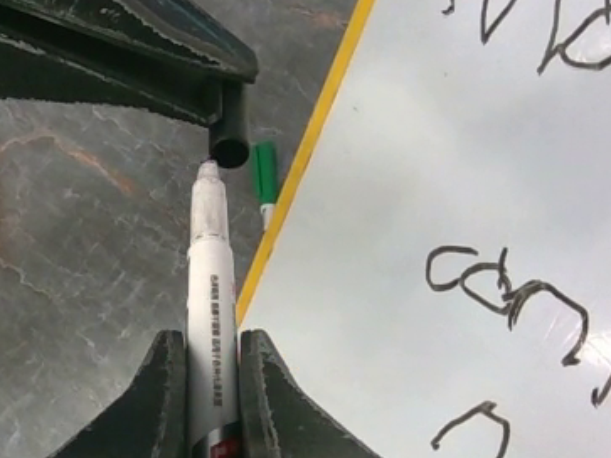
- Checking: how far is the point at (216, 329) from my camera right now?
Options: 13.2 cm | 43.3 cm | 23.9 cm
- 13.2 cm
- What's the range from the camera to the point at (143, 421)?
Options: 5.4 cm | 9.0 cm
- 9.0 cm
- quick check: the point at (286, 85) or the point at (249, 292) closer to cam?
Options: the point at (249, 292) | the point at (286, 85)
- the point at (249, 292)
- I want to know how far the point at (265, 177) is from the camera.
Options: 91.9 cm | 20.7 cm | 43.6 cm
- 43.6 cm
- Based on this photo, what's the distance between the point at (143, 421) and the point at (354, 157)?
Options: 14.9 cm | 21.5 cm | 31.0 cm
- 21.5 cm
